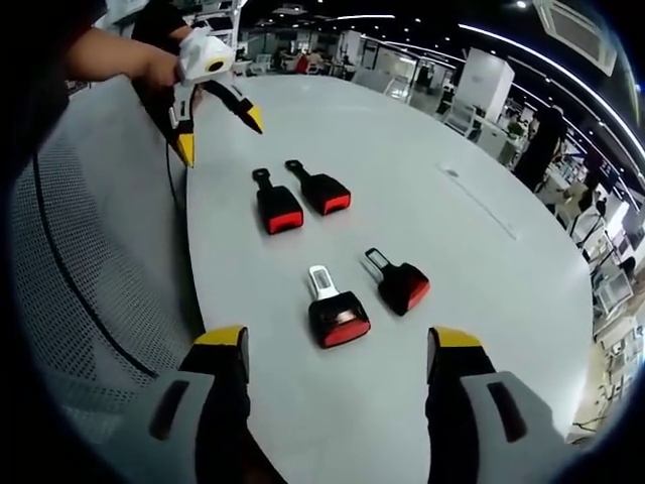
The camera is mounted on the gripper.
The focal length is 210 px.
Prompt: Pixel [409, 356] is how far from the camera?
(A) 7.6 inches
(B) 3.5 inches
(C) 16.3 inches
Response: (A)

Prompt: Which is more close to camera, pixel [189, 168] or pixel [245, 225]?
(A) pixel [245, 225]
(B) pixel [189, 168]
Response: (A)

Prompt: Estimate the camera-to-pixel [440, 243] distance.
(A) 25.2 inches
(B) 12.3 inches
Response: (B)

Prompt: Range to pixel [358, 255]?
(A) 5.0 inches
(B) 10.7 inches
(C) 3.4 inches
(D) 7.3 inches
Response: (B)

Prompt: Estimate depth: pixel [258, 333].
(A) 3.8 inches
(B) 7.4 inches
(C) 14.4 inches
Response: (B)

